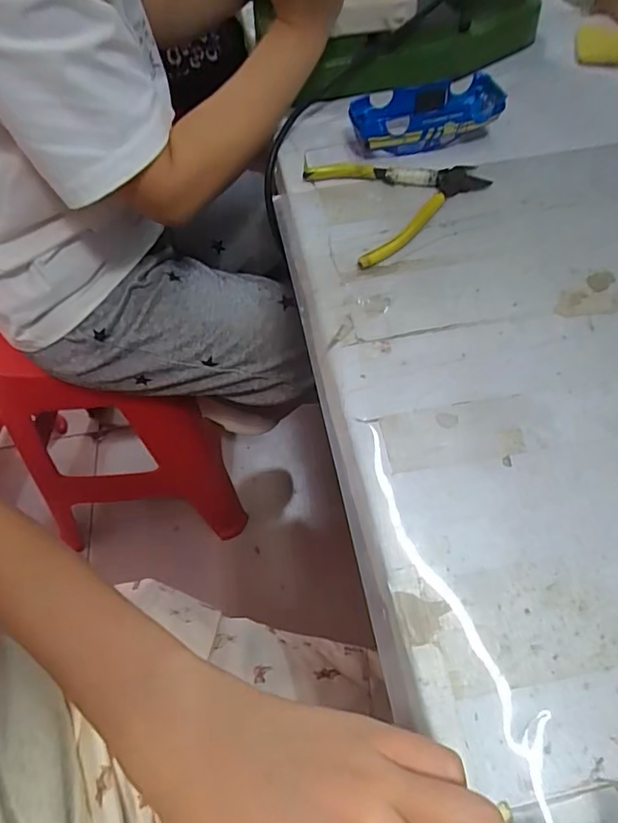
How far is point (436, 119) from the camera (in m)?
0.47
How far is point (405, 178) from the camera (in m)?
0.44
